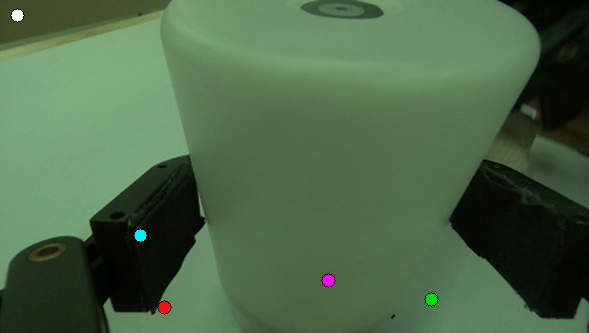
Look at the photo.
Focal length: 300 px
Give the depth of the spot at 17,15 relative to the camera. 1074 mm
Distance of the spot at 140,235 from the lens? 68 mm
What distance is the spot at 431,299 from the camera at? 145 mm
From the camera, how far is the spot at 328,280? 75 mm
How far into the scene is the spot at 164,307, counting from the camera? 137 mm
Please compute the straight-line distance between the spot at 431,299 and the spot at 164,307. 126 mm
